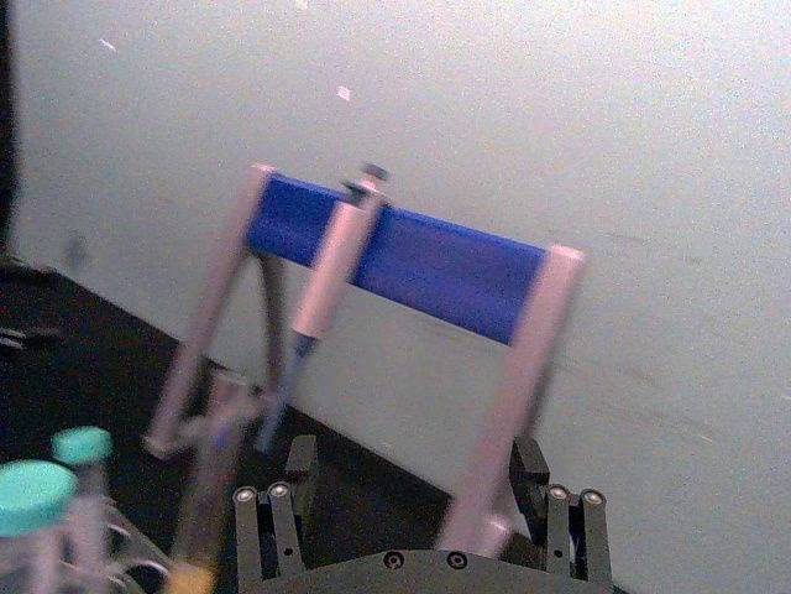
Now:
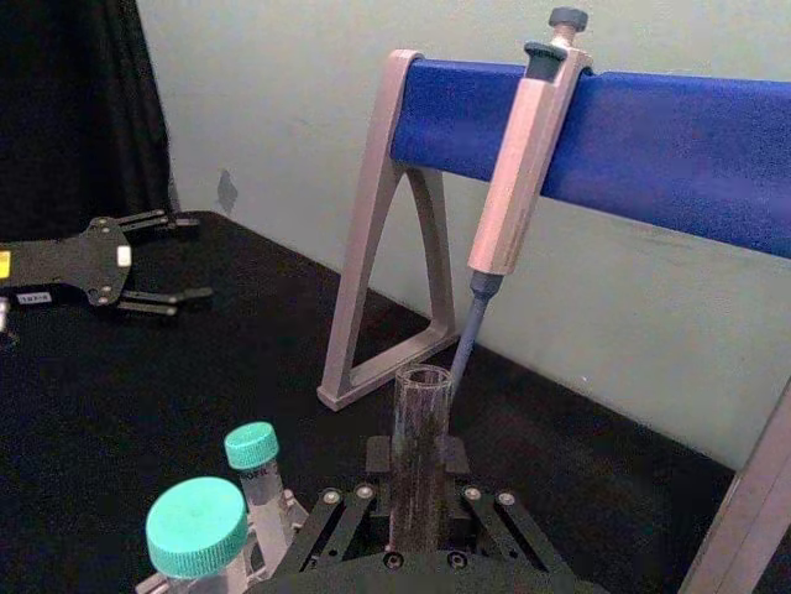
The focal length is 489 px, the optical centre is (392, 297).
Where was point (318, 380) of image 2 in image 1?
[146, 430]
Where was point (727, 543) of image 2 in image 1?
[452, 539]
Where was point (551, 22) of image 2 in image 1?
[362, 170]
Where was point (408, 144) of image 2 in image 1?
[261, 235]
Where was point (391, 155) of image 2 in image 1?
[245, 241]
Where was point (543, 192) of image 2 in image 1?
[351, 282]
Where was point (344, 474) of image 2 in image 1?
[159, 514]
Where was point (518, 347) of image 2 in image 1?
[336, 417]
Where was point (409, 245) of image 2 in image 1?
[253, 322]
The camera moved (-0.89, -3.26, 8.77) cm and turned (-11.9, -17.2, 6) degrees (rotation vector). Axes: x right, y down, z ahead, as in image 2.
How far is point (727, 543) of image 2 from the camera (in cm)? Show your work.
Same point in image 1: (452, 539)
Lens distortion: small
With the camera's turn undone = (452, 539) rotated by (11.9, 17.2, -6) degrees = (622, 423)
Shift in y = 423 - 543 = -120 px
Pixels from centre = 423 - 297 = 126 px
Depth = (focal length · move down - pixels from centre · move ahead) / shift = (489 · (-3.26) - 126 · 8.77) / (-120) = (-1594.14 - 1105.02) / (-120) = -2699.16 / (-120) = 22.5 cm
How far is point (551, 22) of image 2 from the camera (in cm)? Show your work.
Same point in image 1: (362, 170)
Lens distortion: small
With the camera's turn undone = (362, 170) rotated by (11.9, 17.2, -6) degrees = (494, 45)
Shift in x = 494 - 551 = -57 px
Pixels from centre = 494 - 392 = 102 px
Depth = (focal length · move right - pixels from centre · move ahead) / shift = (489 · (-0.89) - 102 · 8.77) / (-57) = (-435.21 - 894.54) / (-57) = -1329.75 / (-57) = 23.3 cm
